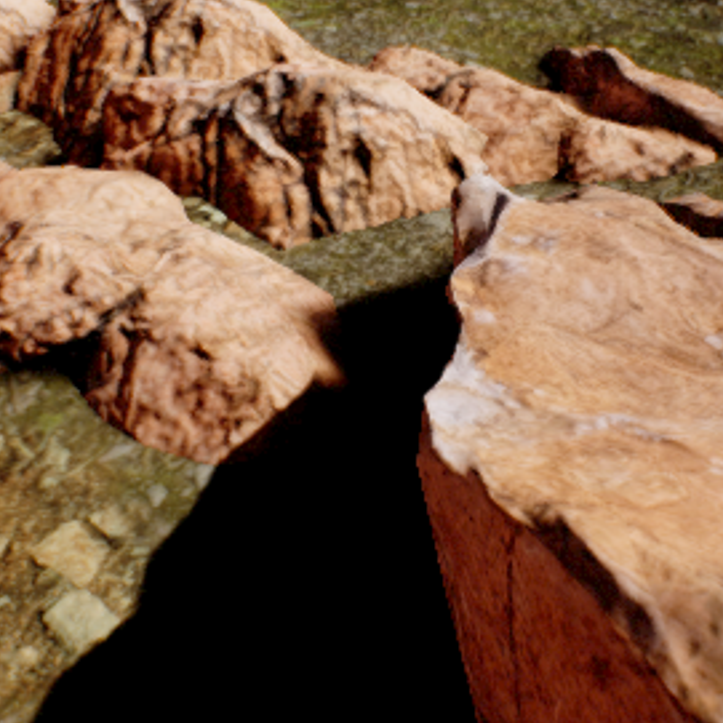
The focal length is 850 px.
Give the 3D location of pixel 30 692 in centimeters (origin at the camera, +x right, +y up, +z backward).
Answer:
(-773, -764, -2289)

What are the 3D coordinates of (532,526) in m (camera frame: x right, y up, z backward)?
(2.73, -2.49, -13.67)

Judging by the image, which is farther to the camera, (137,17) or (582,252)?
(137,17)

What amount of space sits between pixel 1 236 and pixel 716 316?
1125 inches

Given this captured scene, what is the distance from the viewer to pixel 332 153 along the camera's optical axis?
38.7 meters

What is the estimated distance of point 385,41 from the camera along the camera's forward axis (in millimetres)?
56490

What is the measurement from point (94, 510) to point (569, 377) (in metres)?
15.3

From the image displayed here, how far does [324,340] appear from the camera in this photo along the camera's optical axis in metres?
32.0

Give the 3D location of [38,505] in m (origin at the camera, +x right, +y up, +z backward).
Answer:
(-9.50, -4.03, -27.83)

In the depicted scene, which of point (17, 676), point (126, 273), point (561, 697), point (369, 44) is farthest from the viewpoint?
point (369, 44)

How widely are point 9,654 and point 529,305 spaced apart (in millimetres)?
15947

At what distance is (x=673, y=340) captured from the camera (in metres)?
22.4

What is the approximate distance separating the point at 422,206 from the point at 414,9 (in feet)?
91.4

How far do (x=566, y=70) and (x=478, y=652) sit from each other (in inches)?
1694

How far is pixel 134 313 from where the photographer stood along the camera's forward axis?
1230 inches

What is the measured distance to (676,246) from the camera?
982 inches

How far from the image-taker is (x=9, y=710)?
889 inches

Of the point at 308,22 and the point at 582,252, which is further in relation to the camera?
the point at 308,22

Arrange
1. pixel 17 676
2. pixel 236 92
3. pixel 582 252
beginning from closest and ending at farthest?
pixel 17 676 → pixel 582 252 → pixel 236 92

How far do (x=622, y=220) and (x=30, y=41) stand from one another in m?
43.4

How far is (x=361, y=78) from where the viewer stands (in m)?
40.9

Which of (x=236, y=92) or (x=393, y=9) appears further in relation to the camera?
(x=393, y=9)

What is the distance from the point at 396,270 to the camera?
3620 cm
